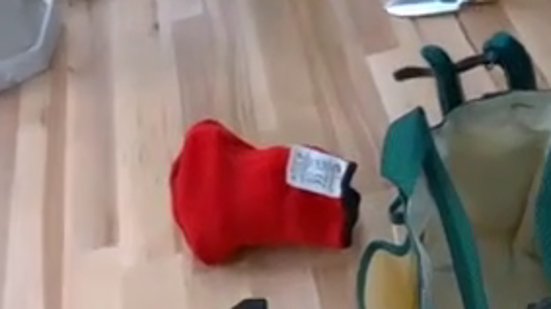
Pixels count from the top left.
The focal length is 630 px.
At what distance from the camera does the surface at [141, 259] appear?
18.5 in
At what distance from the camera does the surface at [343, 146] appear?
19.8 in
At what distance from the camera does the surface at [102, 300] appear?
17.9 in
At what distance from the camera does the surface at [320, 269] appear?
17.1 in
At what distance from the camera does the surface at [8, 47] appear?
24.0 in
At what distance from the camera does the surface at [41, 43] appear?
24.7 in
